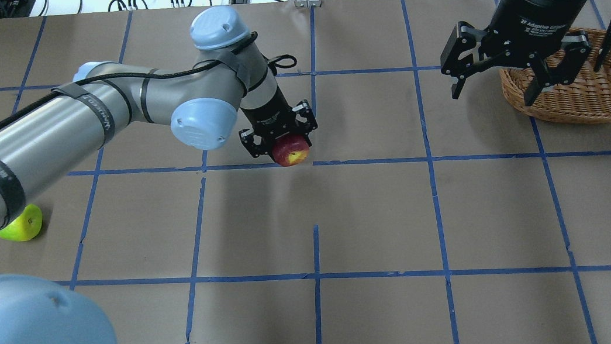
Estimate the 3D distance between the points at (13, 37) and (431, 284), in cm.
121.1
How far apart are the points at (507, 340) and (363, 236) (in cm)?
30.9
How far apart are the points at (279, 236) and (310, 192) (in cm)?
11.2
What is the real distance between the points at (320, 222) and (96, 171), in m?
0.51
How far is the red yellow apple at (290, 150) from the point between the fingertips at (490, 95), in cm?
36.5
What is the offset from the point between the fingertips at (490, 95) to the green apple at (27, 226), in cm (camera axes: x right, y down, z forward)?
-79.3, 20.9, 27.1
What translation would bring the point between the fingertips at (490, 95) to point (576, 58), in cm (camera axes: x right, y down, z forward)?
5.5, -2.5, -8.6
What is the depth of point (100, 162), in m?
0.91
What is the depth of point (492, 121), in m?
0.90
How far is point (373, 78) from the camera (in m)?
0.96
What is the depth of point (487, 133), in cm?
89.4
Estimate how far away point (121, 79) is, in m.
0.53
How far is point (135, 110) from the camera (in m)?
0.54
